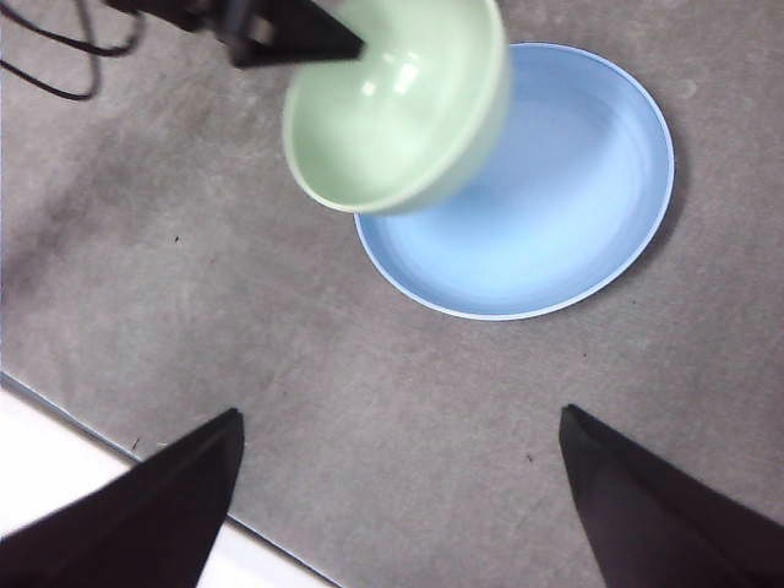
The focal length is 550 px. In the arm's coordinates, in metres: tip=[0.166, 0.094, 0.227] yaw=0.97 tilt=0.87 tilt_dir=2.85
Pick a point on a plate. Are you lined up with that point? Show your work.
Plate: at (539, 208)
Going straight down, the gripper lands at: (527, 503)
Gap right in the picture: about 0.025 m
Gap up in the picture: about 0.178 m
Picture right, in the arm's axes = (cos(yaw), sin(yaw)) = (cos(0.97), sin(0.97)) = (0.565, 0.825)
Picture up, in the arm's axes = (-sin(yaw), cos(yaw)) = (-0.825, 0.565)
Move = gap right * picture right + gap up * picture up = 0.025 * (0.565, 0.825) + 0.178 * (-0.825, 0.565) = (-0.133, 0.121) m
New position = tip + move = (0.166, 0.094) + (-0.133, 0.121) = (0.033, 0.215) m
Distance to move = sqrt((-0.133)^2 + 0.121^2) = 0.180 m
Lined up (within 0.02 m)? 0.180 >= 0.02, so no
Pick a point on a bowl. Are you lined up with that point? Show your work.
Bowl: at (398, 103)
Going straight down, the gripper lands at: (527, 503)
Gap right in the picture: about -0.051 m
Gap up in the picture: about 0.230 m
Picture right, in the arm's axes = (cos(yaw), sin(yaw)) = (cos(0.97), sin(0.97)) = (0.565, 0.825)
Picture up, in the arm's axes = (-sin(yaw), cos(yaw)) = (-0.825, 0.565)
Move = gap right * picture right + gap up * picture up = -0.051 * (0.565, 0.825) + 0.230 * (-0.825, 0.565) = (-0.219, 0.088) m
New position = tip + move = (0.166, 0.094) + (-0.219, 0.088) = (-0.053, 0.182) m
Distance to move = sqrt((-0.219)^2 + 0.088^2) = 0.236 m
Lined up (within 0.02 m)? 0.236 >= 0.02, so no
